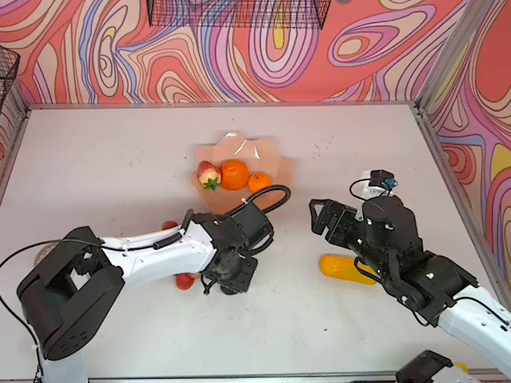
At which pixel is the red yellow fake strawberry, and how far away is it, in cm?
(208, 175), 98.7 cm
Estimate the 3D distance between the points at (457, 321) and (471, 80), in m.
0.760
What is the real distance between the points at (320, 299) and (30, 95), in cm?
96.3
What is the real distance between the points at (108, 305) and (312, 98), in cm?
96.8
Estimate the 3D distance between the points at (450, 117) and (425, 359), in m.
0.720
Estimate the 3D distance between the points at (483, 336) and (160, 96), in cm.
96.9
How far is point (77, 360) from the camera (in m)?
0.578
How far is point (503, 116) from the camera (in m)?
0.947
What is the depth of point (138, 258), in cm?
51.2
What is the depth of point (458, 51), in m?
1.118
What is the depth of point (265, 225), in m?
0.716
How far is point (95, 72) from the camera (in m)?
1.194
